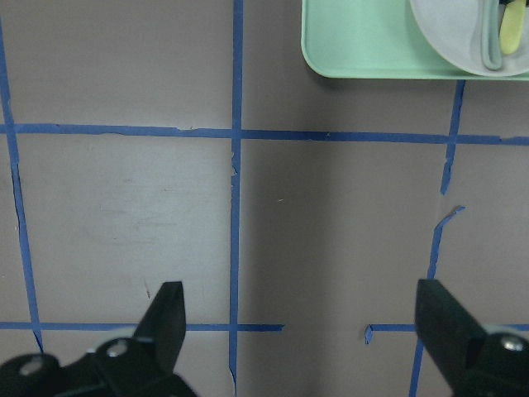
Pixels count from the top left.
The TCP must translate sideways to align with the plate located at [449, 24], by 0.163 m to the right.
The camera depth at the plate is 0.392 m.
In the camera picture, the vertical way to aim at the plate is up.
